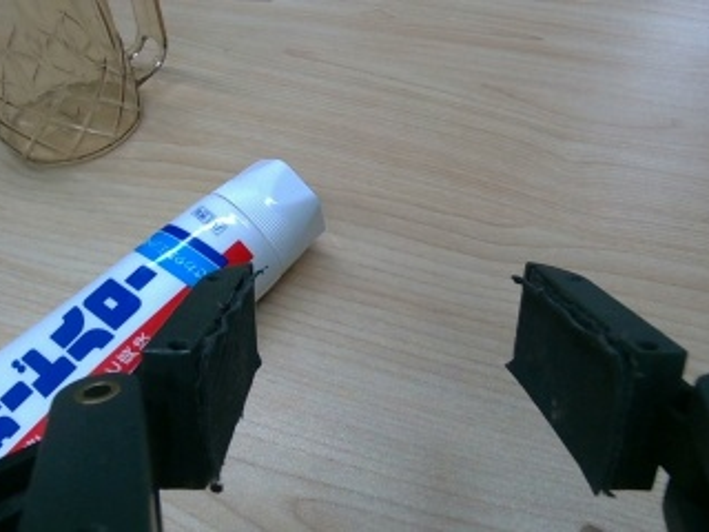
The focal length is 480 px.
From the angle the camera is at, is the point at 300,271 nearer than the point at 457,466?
No

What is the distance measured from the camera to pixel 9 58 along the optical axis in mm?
190

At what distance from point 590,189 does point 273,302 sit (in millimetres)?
147

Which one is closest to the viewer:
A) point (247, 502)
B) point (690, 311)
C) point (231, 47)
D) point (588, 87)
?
point (247, 502)

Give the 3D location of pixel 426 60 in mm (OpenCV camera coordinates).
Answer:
(41, -117, 275)

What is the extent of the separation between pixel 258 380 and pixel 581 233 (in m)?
0.142

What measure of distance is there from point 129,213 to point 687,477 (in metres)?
0.210

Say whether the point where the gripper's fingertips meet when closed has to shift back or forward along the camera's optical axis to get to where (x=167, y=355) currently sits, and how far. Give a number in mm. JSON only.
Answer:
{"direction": "back", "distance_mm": 45}

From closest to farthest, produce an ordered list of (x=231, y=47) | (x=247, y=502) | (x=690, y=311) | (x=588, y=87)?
1. (x=247, y=502)
2. (x=690, y=311)
3. (x=588, y=87)
4. (x=231, y=47)

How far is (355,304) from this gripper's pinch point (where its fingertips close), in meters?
0.070

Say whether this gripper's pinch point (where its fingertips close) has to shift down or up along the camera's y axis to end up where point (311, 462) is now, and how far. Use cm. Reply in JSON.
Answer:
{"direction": "down", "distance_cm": 5.4}

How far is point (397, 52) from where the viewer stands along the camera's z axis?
0.920 feet

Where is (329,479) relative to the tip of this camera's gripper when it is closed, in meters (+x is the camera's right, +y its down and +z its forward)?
(-0.015, 0.059, 0.033)

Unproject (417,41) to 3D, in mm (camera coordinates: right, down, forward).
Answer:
(38, -134, 287)

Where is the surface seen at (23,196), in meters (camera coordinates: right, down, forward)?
(-0.152, -0.032, 0.217)

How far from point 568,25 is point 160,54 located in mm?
242

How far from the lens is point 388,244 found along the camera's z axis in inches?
7.80

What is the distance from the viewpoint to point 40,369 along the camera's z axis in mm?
140

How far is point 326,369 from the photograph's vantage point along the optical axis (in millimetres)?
167

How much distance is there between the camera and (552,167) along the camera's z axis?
0.223 metres

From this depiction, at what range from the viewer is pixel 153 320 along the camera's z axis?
14.5cm

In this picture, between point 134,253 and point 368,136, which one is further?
point 368,136

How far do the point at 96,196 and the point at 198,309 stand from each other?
16.6 cm

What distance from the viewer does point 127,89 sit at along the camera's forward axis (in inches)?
9.12

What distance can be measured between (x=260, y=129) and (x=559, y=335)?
0.640ft

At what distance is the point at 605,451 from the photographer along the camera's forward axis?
0.240ft

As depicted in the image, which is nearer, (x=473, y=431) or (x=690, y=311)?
(x=473, y=431)
